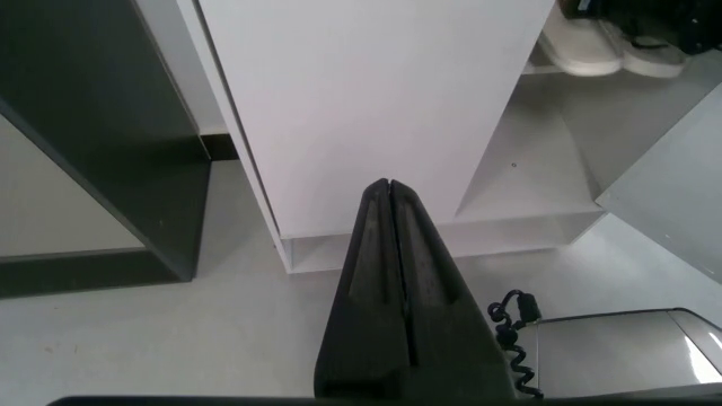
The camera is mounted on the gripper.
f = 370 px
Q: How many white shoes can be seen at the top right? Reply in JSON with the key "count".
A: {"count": 2}
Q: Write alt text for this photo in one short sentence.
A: A black gripper points toward a white cabinet standing on a pale floor.
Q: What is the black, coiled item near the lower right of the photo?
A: A coiled cable
Q: Range to the floor near (169, 327)? [cm]
A: 50.3 centimetres
Q: If you stretched a string from the spot at (511, 280) straight to the floor near (169, 327), how long would it be? [cm]
A: 49.3 centimetres
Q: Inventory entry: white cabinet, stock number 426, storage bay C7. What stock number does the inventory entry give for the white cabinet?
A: The white cabinet's stock number is 426.
